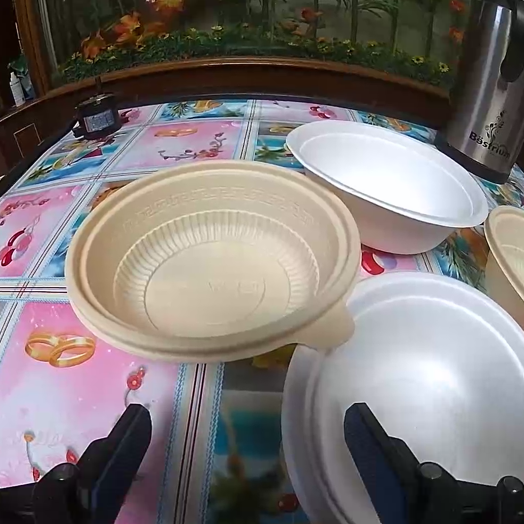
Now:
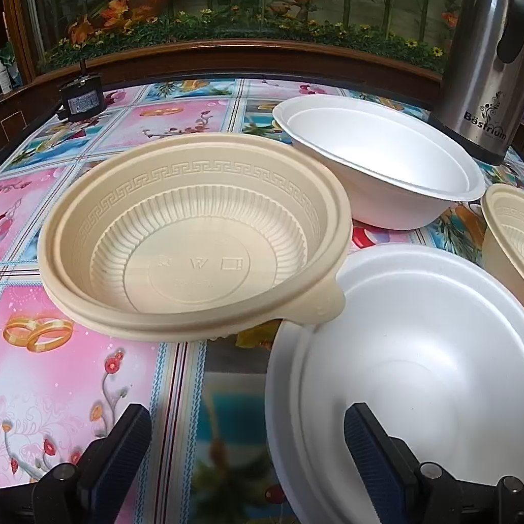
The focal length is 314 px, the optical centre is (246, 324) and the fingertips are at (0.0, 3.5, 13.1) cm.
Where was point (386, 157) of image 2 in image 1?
[394, 184]
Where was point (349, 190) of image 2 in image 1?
[359, 219]
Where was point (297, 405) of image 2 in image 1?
[310, 421]
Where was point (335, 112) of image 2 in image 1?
[345, 137]
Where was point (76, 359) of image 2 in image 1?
[99, 375]
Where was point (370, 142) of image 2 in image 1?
[379, 168]
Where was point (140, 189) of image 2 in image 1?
[160, 213]
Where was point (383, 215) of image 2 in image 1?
[391, 240]
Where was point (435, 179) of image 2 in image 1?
[440, 206]
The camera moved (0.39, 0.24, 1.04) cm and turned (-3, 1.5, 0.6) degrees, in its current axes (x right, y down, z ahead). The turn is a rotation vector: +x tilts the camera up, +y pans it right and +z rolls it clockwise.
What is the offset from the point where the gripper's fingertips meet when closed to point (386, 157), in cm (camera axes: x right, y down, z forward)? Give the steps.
Same point in image 1: (394, 184)
Lens distortion: too large to triangulate
Estimated depth ≈ 21.3 cm
Right of the camera ≈ 11.5 cm
Down from the camera ≈ -13.7 cm
Offset = (right, down, depth) - fingertips = (11.5, -13.7, 21.3) - (0.0, 3.5, 13.1) = (11.5, -17.2, 8.2) cm
Would closing now pinch that exact spot? no
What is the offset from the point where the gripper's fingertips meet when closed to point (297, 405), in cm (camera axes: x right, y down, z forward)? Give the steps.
Same point in image 1: (310, 421)
Lens distortion: small
With the camera's turn undone = (310, 421) rotated by (3, -1.5, -0.6) degrees = (302, 402)
Shift in x = 302 - 297 = 5 px, too small to triangulate
Estimated depth ≈ 9.0 cm
Right of the camera = (x - centre x) · depth / focal length = (297 - 246) · 9.0 / 314 = 1.5 cm
Down from the camera = (y - centre y) · depth / focal length = (405 - 324) · 9.0 / 314 = 2.3 cm
Offset = (right, down, depth) - fingertips = (1.5, 2.3, 9.0) - (0.0, 3.5, 13.1) = (1.5, -1.2, -4.1) cm
Would closing now pinch that exact spot? no
